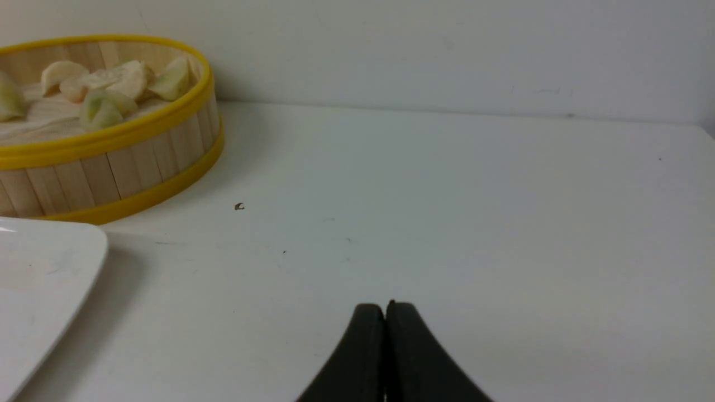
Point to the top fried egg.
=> No top fried egg in this image.
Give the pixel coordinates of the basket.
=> (111, 168)
